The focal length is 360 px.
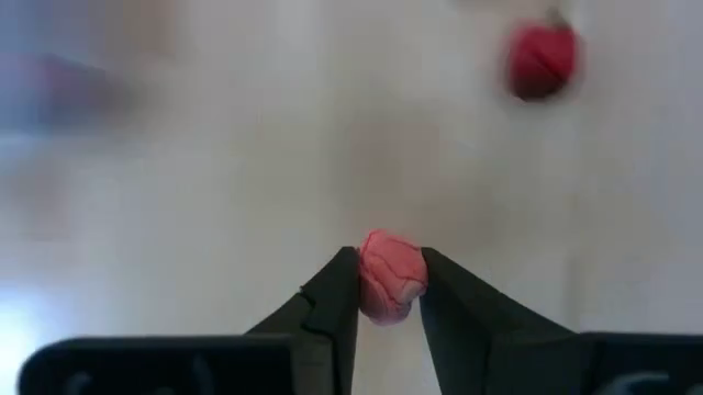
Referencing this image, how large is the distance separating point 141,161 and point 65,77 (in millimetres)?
37

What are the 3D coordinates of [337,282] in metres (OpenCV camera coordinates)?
(-0.004, 0.018, 0.080)

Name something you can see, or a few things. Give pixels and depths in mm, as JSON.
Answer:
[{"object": "small red berry", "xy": [542, 60], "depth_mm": 97}]

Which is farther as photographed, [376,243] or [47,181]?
[47,181]

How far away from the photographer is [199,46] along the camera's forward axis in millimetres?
116

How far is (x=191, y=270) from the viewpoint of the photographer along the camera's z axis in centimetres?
12.8

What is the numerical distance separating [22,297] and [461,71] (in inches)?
7.02

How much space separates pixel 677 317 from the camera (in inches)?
4.75

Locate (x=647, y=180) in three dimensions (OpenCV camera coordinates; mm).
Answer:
(95, -7, 114)

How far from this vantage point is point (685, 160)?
113 mm

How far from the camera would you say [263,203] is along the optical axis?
12.3cm

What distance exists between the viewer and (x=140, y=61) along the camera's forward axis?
0.12 meters

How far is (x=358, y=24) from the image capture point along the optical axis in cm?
11.2

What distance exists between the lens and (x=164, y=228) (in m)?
0.13

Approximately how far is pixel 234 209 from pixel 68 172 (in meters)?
0.06

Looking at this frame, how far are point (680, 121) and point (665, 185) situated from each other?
2.1 cm
